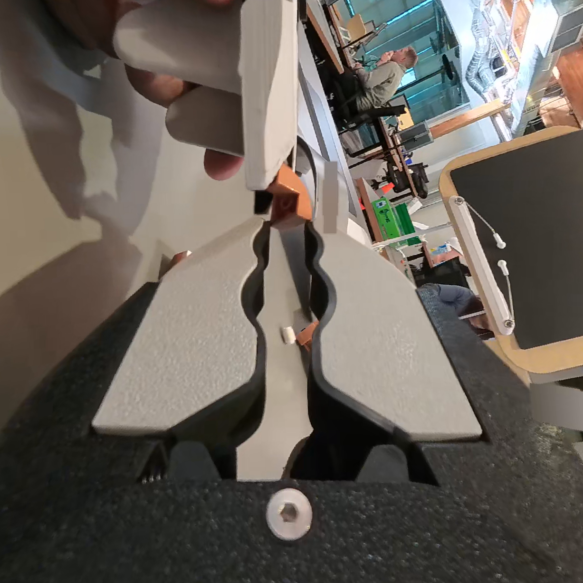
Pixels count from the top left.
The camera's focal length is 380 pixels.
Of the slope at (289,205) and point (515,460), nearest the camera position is point (515,460).
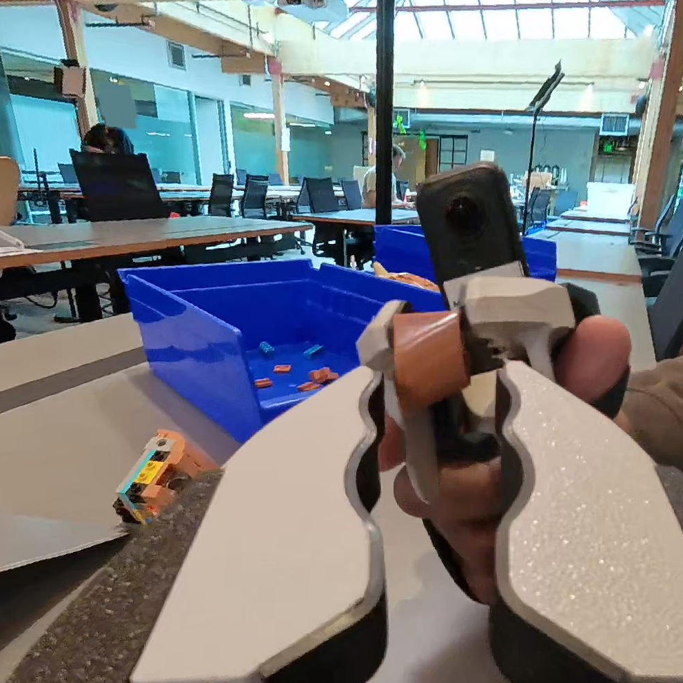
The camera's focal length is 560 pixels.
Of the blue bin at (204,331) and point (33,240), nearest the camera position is the blue bin at (204,331).
